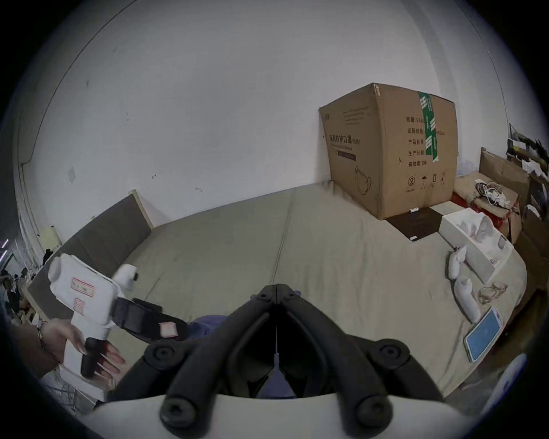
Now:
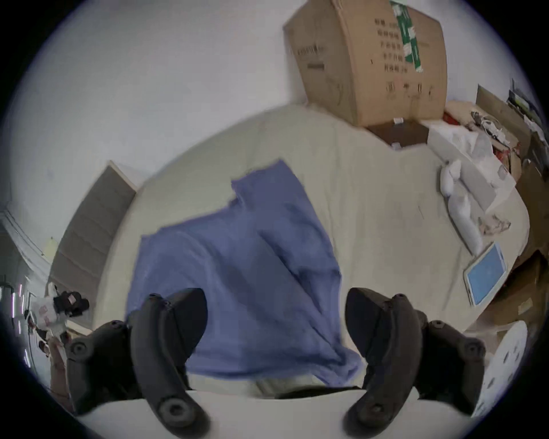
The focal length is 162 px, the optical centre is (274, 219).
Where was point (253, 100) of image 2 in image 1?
[283, 175]
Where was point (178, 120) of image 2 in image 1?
[211, 178]
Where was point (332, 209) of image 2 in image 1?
[361, 300]
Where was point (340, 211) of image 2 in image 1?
[368, 302]
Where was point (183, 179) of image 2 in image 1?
[209, 240]
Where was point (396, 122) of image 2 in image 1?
[412, 211]
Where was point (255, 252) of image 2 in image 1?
hidden
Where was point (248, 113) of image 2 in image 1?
[277, 187]
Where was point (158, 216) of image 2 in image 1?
[179, 270]
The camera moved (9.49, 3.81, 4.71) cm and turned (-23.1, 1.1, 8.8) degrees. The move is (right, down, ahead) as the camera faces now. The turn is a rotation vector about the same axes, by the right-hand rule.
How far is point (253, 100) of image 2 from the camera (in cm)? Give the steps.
Same point in image 1: (283, 175)
Lens distortion: too large to triangulate
Depth ≈ 81.0 cm
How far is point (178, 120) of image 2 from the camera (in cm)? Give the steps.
Same point in image 1: (211, 178)
Lens distortion: too large to triangulate
Depth ≈ 80.2 cm
